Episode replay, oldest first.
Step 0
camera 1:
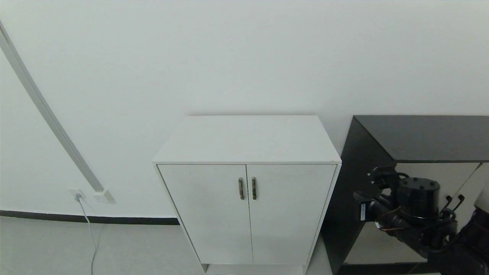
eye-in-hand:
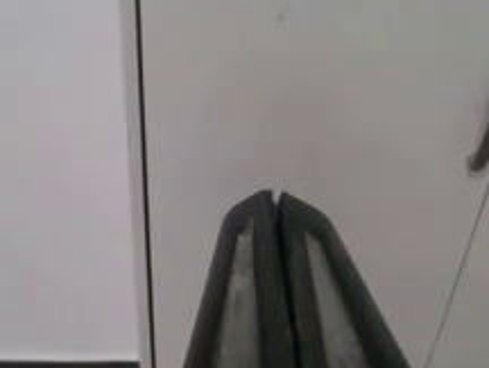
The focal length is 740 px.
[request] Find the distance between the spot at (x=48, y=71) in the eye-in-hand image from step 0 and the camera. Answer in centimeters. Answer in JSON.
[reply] {"value_cm": 75.5}
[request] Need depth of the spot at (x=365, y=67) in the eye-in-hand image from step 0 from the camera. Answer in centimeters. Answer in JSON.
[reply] {"value_cm": 46.3}
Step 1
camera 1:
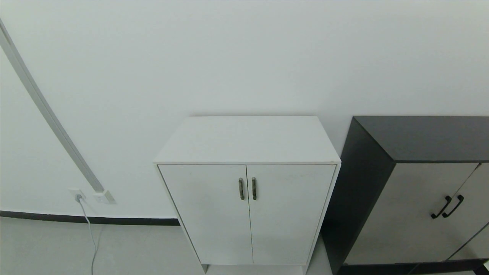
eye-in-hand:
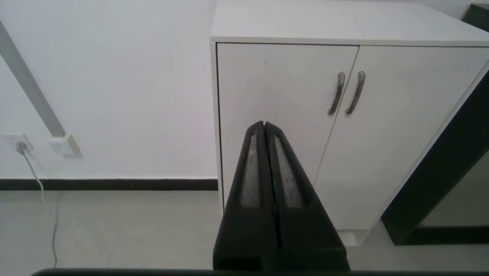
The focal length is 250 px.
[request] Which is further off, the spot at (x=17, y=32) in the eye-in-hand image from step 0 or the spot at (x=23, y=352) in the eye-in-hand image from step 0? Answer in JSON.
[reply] {"value": "spot at (x=23, y=352) in the eye-in-hand image from step 0"}
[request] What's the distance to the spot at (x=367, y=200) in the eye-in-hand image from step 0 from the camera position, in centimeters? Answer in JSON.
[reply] {"value_cm": 53.0}
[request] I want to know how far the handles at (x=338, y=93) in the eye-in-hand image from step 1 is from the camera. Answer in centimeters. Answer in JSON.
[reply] {"value_cm": 46.8}
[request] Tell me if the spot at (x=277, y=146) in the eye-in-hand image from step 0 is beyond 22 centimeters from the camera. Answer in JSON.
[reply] {"value": true}
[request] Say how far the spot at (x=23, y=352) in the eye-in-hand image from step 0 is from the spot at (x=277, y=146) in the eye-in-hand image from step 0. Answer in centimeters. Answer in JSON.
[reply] {"value_cm": 66.4}
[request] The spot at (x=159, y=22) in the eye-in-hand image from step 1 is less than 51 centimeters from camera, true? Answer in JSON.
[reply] {"value": false}
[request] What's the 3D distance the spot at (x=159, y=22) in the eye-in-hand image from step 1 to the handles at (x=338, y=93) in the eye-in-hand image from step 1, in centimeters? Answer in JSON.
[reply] {"value_cm": 48.3}
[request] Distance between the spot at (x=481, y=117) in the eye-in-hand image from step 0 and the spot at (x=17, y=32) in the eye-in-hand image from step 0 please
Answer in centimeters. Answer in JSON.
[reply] {"value_cm": 45.5}
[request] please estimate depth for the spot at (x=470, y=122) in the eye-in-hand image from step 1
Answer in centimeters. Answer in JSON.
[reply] {"value_cm": 63.6}
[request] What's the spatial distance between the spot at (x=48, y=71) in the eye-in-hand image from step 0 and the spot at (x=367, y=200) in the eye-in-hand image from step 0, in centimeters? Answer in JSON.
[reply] {"value_cm": 38.4}
